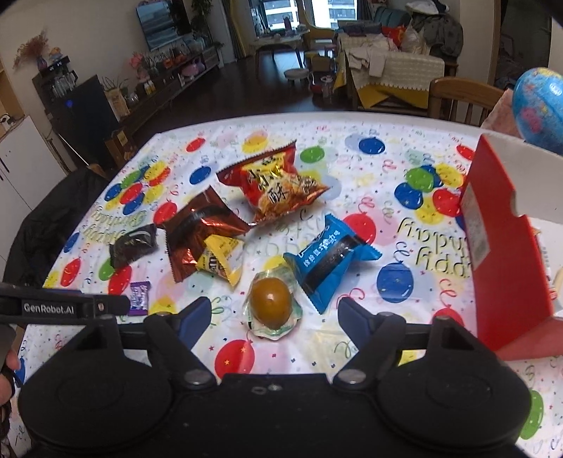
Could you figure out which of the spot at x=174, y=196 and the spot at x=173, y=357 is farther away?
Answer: the spot at x=174, y=196
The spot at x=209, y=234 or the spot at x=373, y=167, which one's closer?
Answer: the spot at x=209, y=234
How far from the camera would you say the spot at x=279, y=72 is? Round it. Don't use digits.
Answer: two hundred eighty-seven centimetres
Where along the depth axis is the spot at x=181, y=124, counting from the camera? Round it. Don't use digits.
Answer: two hundred twenty-seven centimetres
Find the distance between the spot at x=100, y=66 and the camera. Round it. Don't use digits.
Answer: one hundred seventy-seven centimetres
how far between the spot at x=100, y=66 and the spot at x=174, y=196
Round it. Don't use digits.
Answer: two hundred seventy-four centimetres
